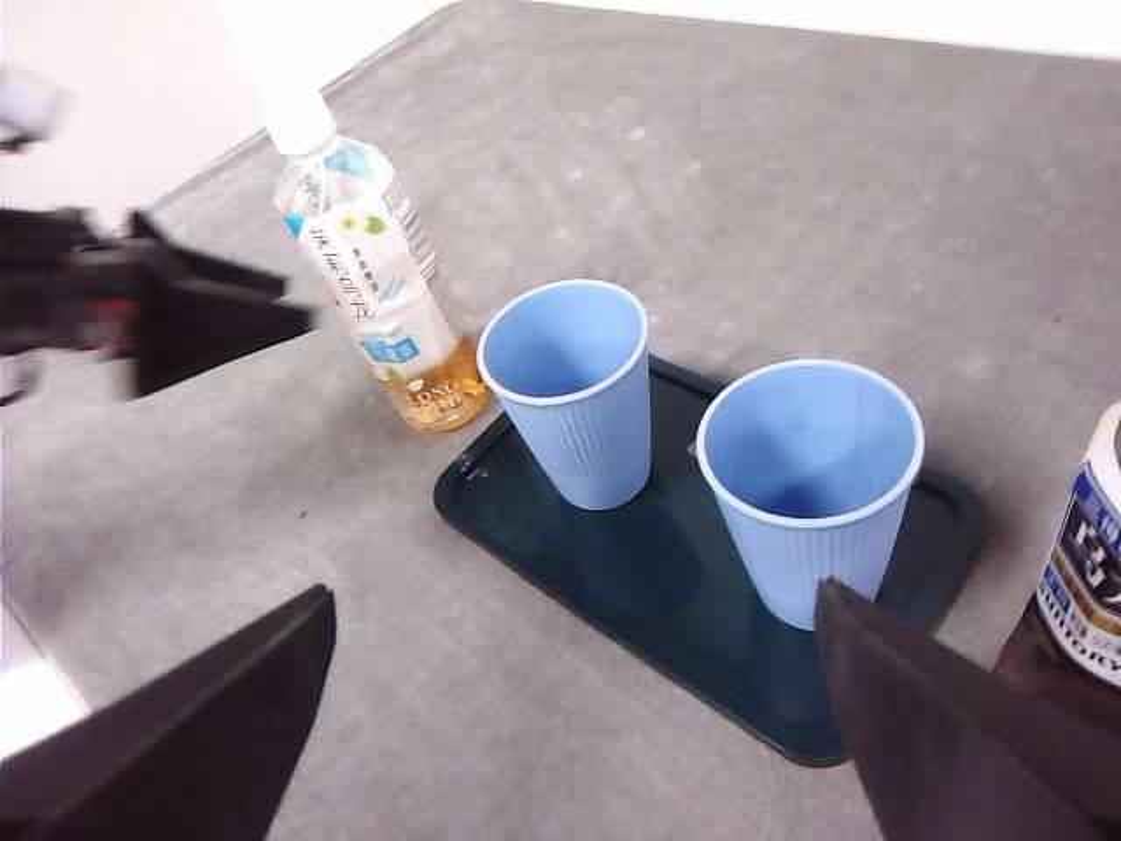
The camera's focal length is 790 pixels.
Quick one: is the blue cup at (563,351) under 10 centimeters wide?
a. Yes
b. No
a.
